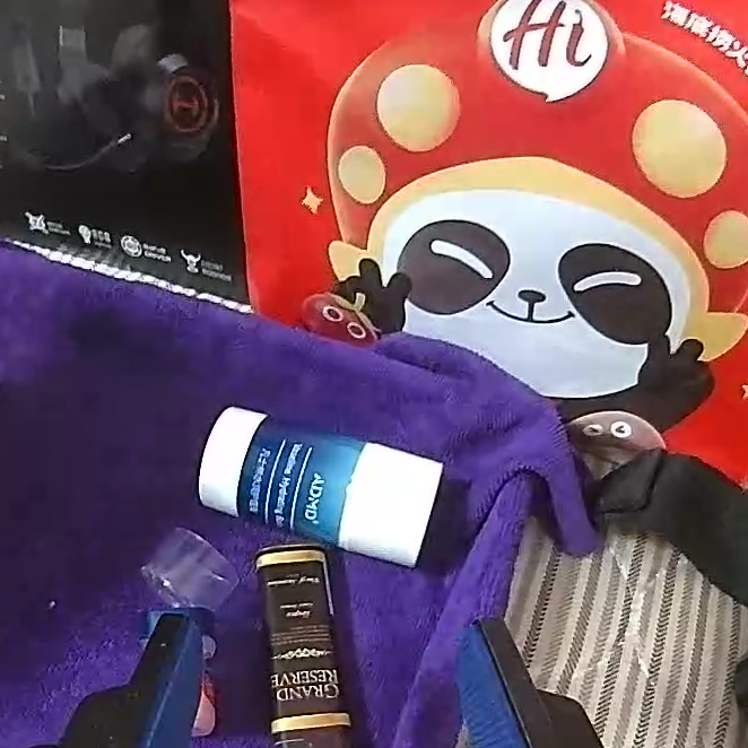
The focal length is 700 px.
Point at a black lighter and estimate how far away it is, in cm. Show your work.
Pixel: (306, 667)
Opposite edges: (269, 669), (340, 658)
Size in pixels = √((340 - 269)² + (669 - 658)²) = 72 px
Physical size ≈ 2.1 cm
Distance from the camera = focal length × physical size / size in pixels = 700 × 2.1 / 72 = 20.4 cm
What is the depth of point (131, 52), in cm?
23.0
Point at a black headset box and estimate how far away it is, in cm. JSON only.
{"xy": [58, 62], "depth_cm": 24.3}
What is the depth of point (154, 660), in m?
0.10
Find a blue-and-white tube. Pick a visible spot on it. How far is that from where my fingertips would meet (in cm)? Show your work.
Where the fingertips would meet: pixel (337, 646), depth ≈ 12.9 cm
Blue-and-white tube: pixel (324, 486), depth ≈ 21.4 cm
Ahead = object depth - fingertip depth = 21.4 - 12.9 = 8.5 cm
Right of the fingertips ≈ -0.3 cm
Down from the fingertips ≈ -2.7 cm
Total distance = √(ahead² + right² + down²) = √(8.5² + (-0.3)² + (-2.7)²) = 8.9 cm
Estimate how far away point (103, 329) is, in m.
0.27
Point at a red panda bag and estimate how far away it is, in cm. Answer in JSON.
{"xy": [599, 84], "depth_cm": 16.3}
